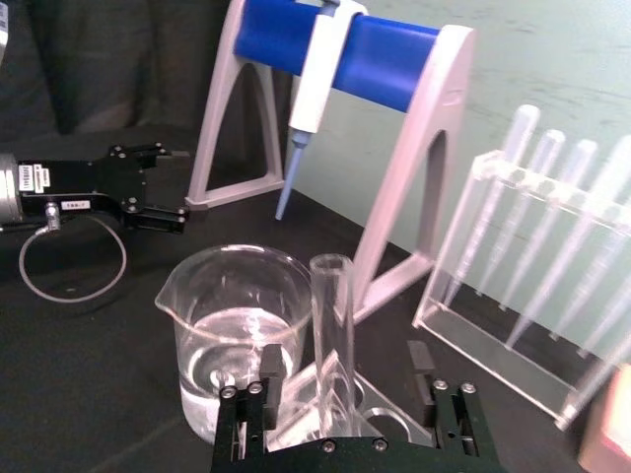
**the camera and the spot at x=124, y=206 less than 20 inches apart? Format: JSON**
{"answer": true}

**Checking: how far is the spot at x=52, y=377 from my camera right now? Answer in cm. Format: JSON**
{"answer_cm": 31.0}

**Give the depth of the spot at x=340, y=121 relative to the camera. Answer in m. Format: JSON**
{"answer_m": 0.901}

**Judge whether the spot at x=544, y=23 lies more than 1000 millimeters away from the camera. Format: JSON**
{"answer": false}

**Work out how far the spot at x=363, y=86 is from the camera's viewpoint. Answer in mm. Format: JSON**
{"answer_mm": 360}

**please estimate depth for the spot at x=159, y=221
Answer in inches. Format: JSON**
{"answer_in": 14.3}

